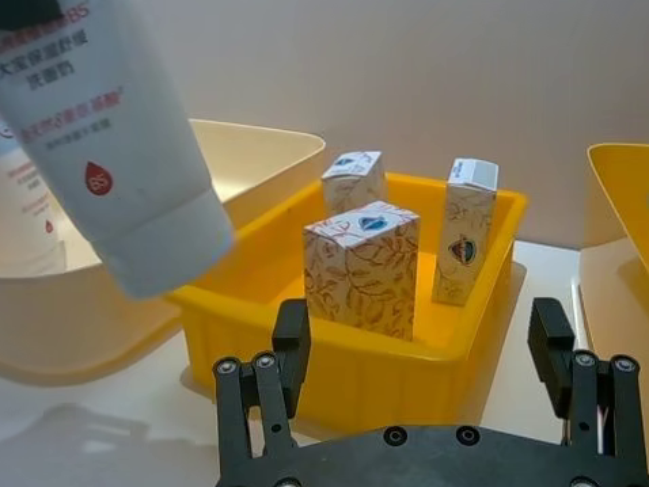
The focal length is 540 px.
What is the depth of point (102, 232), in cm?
19.3
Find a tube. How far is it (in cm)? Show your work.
Pixel: (79, 83)
Opposite edges: (2, 114), (156, 52)
Apparent size = √((156 - 2)² + (114 - 52)²) = 166 px
Physical size ≈ 5.3 cm
Distance = focal length · physical size / apparent size = 540 · 5.3 / 166 = 17.2 cm
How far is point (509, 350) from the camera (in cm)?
36.8
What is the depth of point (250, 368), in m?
0.146
